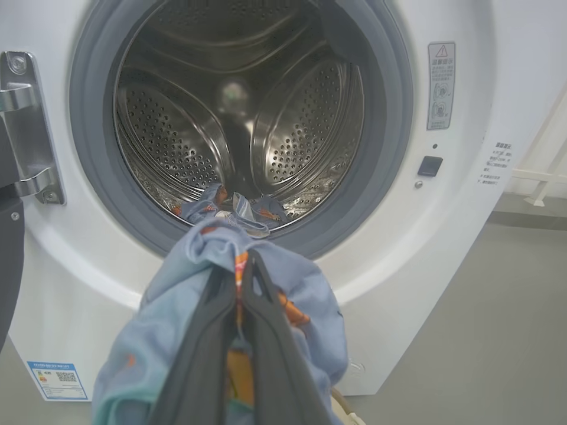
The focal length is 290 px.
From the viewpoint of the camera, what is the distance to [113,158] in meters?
0.273

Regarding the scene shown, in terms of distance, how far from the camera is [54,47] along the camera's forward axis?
21.3cm

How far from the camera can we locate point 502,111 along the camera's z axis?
301mm

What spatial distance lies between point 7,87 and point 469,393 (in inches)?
34.90

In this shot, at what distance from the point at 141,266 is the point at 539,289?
125.2 centimetres

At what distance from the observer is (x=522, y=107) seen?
0.997 ft

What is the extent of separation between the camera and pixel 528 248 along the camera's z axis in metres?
1.290

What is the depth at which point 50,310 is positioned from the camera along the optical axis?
1.023 feet

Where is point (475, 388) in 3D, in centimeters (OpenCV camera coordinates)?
(40.9, 37.7, 63.1)

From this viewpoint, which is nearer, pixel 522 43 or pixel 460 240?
pixel 522 43

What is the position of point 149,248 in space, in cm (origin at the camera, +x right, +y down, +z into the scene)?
(-15.4, 4.2, 31.7)

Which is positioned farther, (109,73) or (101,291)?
(101,291)

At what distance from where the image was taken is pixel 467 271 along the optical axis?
3.408 ft

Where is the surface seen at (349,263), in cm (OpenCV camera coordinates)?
(8.6, 6.7, 38.4)

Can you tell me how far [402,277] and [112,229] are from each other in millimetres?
360

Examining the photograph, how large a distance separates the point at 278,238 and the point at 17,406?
53.1cm

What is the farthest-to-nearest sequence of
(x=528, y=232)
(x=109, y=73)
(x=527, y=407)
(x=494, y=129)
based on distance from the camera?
(x=528, y=232), (x=527, y=407), (x=494, y=129), (x=109, y=73)

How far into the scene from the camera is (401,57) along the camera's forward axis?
10.80 inches

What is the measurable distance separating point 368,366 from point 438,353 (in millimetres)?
313

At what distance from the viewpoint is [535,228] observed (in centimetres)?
149.6

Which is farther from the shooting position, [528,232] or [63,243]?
[528,232]

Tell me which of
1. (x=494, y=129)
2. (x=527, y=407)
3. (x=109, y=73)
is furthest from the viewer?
(x=527, y=407)

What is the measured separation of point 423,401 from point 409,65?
0.616 metres
